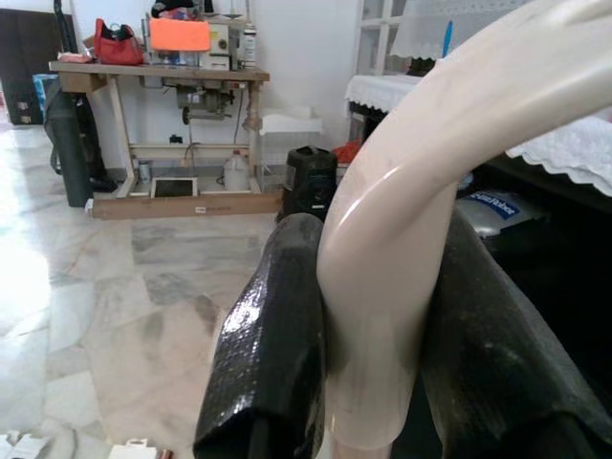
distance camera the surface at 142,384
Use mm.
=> 1024 mm.
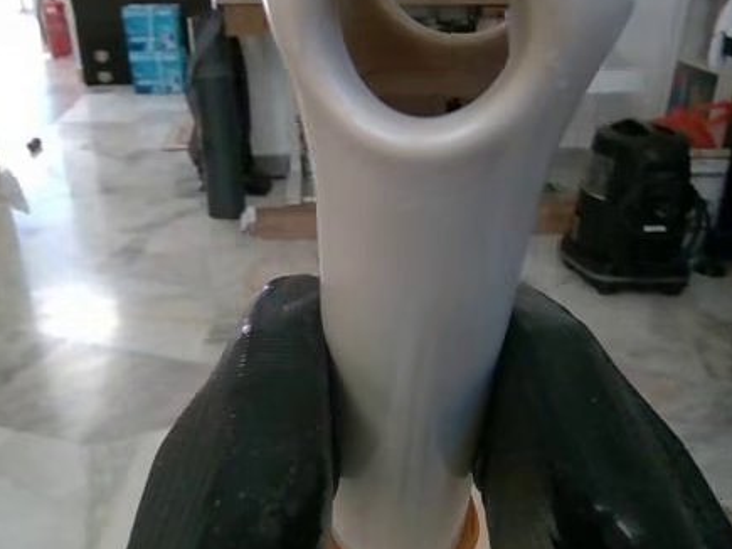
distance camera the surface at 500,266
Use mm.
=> 68 mm.
